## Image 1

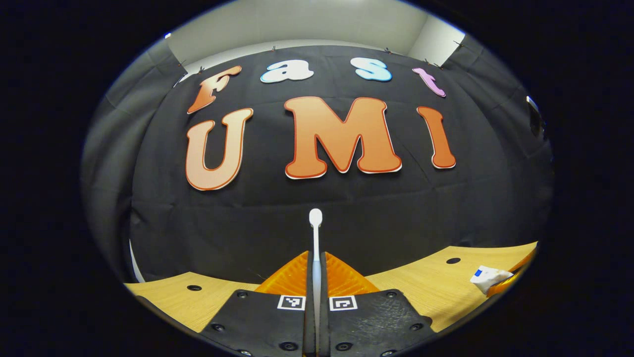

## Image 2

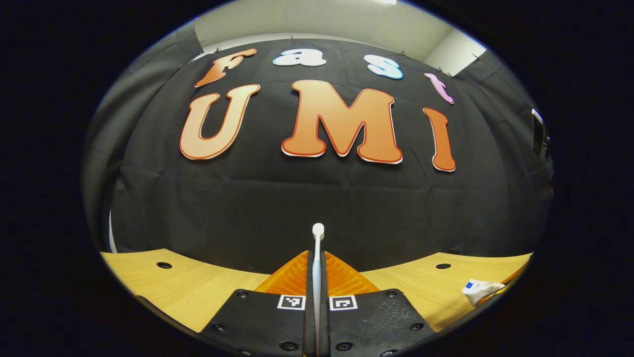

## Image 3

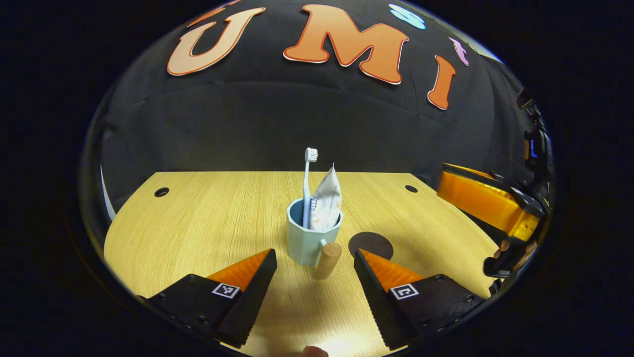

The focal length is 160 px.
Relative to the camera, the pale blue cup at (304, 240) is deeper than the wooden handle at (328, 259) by 3.5 centimeters.
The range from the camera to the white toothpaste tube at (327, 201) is 20.8 centimeters.
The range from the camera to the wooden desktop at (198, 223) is 26.1 centimeters.
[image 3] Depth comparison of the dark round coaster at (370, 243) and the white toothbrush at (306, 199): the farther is the dark round coaster.
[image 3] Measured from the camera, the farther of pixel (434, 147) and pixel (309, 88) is pixel (434, 147).
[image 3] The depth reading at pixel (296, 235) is 20.1 centimeters.
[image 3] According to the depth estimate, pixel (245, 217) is 31.5 centimeters from the camera.
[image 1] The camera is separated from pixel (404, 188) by 49.6 centimeters.
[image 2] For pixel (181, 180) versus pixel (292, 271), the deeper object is pixel (181, 180).
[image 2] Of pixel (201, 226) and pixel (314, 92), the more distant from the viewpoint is pixel (314, 92).
